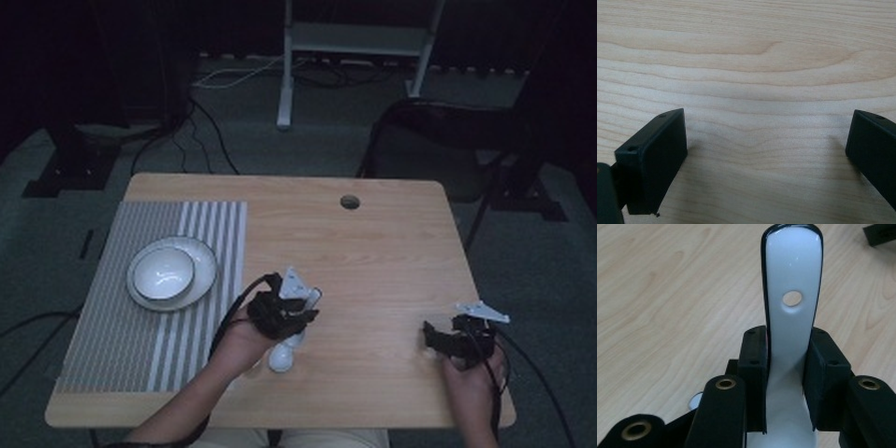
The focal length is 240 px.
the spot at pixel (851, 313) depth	23.6 cm
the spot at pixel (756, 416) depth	8.0 cm
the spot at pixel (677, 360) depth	22.1 cm
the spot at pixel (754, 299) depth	24.9 cm
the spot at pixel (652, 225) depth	31.3 cm
